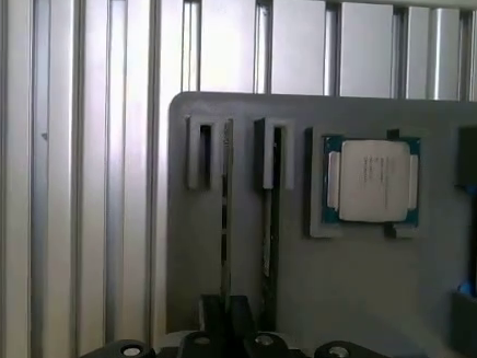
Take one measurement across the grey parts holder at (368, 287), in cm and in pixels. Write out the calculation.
True size ≈ 17.1 cm
Edges: (169, 219), (470, 231)
Size in the image = √((470 − 169)² + (231 − 219)²) = 301 px
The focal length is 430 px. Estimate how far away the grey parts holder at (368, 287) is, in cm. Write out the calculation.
Depth = focal length × true size / size in the image = 430 × 17.1 / 301 = 24.4 cm
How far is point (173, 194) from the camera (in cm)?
22.9
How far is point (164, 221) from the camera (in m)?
0.23
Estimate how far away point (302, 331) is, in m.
0.23
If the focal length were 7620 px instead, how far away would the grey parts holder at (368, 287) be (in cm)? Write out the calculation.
Depth = focal length × true size / size in the image = 7620 × 17.1 / 301 = 432.9 cm
